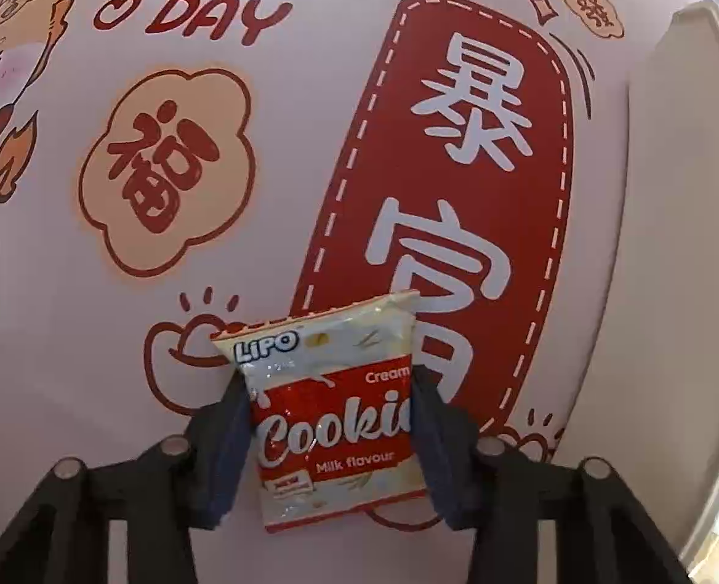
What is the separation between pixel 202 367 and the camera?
0.405ft

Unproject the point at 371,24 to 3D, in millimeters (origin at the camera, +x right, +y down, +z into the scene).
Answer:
(8, -119, 138)

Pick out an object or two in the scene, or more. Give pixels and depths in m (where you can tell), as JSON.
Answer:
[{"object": "red-and-white cookie packet", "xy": [330, 442], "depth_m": 0.109}, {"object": "white bin", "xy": [700, 220]}]

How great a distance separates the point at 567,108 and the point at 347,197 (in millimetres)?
118

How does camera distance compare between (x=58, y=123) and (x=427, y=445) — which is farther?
(x=58, y=123)

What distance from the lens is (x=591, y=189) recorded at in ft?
0.465

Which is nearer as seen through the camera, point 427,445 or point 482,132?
point 427,445

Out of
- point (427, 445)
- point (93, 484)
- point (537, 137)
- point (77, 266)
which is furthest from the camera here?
point (537, 137)

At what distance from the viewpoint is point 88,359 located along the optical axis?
0.119m

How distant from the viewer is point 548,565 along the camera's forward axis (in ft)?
0.411

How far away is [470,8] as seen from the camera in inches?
5.66

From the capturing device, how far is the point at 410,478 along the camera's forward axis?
11.4 cm

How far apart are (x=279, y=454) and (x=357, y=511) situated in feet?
0.119

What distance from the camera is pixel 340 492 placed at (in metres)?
0.111

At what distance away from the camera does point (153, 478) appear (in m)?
0.064

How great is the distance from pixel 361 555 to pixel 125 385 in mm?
113

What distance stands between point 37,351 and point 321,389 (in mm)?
126

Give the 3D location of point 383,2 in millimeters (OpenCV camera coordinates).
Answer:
(14, -136, 139)
